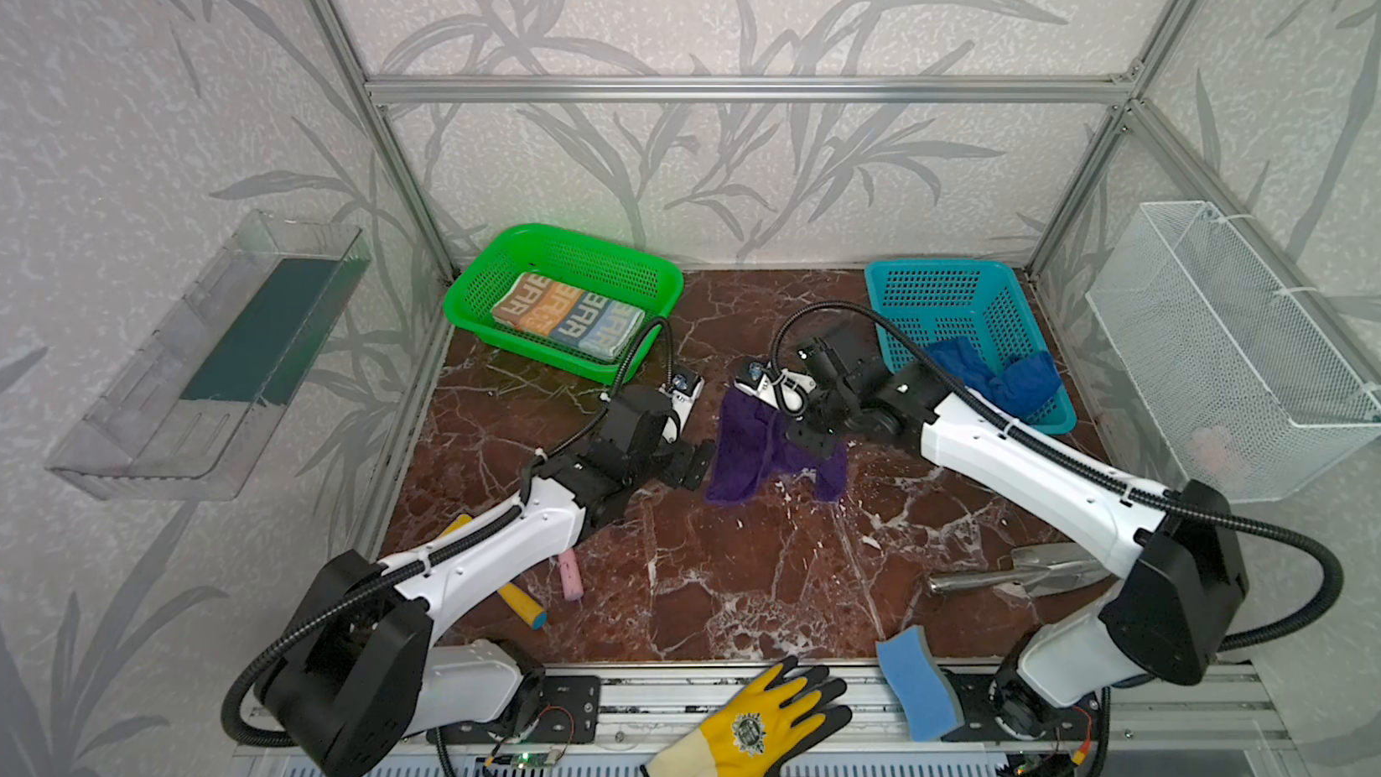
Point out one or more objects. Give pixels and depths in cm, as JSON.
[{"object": "yellow black work glove", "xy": [740, 758], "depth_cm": 70.4}, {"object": "blue sponge", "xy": [926, 694], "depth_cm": 73.1}, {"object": "white wire basket", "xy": [1253, 378], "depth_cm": 63.4}, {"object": "green circuit board", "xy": [496, 772], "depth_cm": 73.7}]
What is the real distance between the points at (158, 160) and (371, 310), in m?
0.415
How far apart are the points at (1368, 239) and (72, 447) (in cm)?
127.6
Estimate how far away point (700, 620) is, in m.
0.826
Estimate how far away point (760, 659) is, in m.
0.796
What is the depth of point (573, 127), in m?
1.043
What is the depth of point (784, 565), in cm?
86.9
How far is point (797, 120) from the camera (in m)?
1.039
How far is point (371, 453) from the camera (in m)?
1.020
